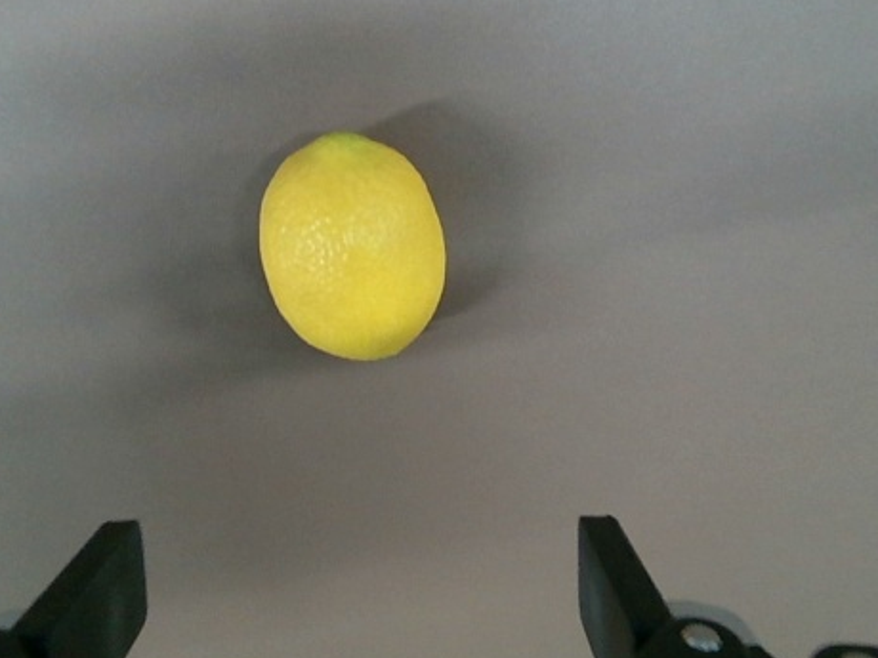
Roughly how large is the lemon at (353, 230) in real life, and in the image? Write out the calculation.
Real size ≈ 7.9 cm
Opposite edges: (353, 134), (353, 359)
Size in pixels = 359 - 134 = 225 px
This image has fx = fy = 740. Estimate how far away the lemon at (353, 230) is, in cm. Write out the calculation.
Distance = focal length · real size / size in pixels = 740 · 7.9 / 225 = 26.0 cm
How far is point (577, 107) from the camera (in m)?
0.278
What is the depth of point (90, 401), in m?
0.332
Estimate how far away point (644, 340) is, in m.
0.311
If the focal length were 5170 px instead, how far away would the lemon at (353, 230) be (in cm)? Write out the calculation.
Distance = focal length · real size / size in pixels = 5170 · 7.9 / 225 = 181.5 cm
